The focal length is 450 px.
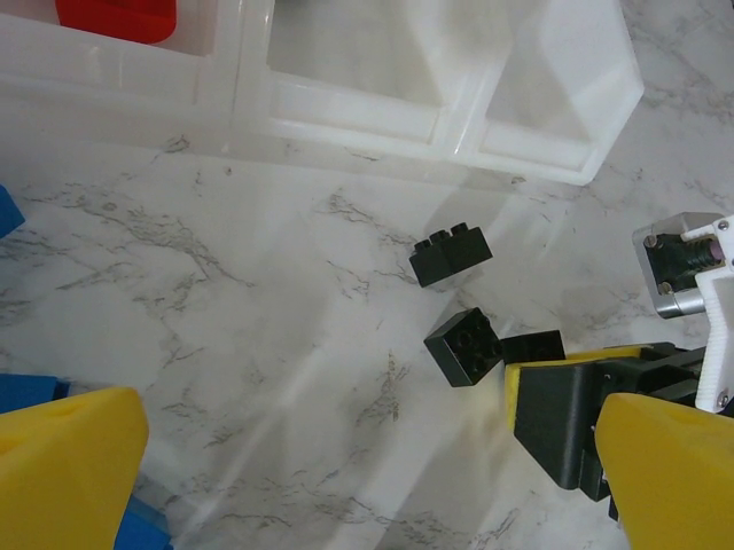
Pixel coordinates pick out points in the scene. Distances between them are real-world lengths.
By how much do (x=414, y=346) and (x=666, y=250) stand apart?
12.7cm

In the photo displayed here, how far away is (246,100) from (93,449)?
0.526ft

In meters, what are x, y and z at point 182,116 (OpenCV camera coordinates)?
(-0.079, -0.068, 0.194)

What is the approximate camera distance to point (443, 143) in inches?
9.75

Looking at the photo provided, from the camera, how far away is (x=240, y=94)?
19.5 centimetres

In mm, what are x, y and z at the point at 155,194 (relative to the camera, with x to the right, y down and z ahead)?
(-98, -37, 209)

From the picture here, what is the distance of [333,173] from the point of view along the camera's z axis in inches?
10.01

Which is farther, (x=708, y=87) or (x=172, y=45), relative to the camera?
(x=708, y=87)

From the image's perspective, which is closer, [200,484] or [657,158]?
[200,484]

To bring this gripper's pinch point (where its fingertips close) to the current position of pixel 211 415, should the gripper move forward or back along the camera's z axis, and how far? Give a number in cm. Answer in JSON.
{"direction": "forward", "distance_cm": 10.0}

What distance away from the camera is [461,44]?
23.3 cm

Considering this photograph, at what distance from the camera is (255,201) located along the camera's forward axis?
0.230m

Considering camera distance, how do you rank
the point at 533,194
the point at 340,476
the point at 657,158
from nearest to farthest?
the point at 340,476, the point at 533,194, the point at 657,158

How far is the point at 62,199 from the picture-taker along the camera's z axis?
0.628ft

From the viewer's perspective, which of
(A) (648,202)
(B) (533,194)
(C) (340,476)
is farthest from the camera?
(A) (648,202)

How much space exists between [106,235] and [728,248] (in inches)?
9.80

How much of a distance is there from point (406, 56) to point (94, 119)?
0.584 feet

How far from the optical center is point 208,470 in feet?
0.619

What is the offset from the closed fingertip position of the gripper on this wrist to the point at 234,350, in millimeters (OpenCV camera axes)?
(-61, 6, 111)

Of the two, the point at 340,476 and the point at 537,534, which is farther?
the point at 537,534

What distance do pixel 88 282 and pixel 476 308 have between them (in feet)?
0.622

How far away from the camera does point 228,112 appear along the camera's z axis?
0.651ft

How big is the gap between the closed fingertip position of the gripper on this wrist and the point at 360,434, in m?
0.136

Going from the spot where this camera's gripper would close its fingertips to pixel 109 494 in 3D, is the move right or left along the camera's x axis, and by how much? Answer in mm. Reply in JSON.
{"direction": "left", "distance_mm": 50}

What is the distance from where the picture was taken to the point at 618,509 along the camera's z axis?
0.088 m

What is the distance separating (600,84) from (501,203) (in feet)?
0.326

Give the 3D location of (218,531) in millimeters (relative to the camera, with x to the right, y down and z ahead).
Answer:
(-61, 107, 185)
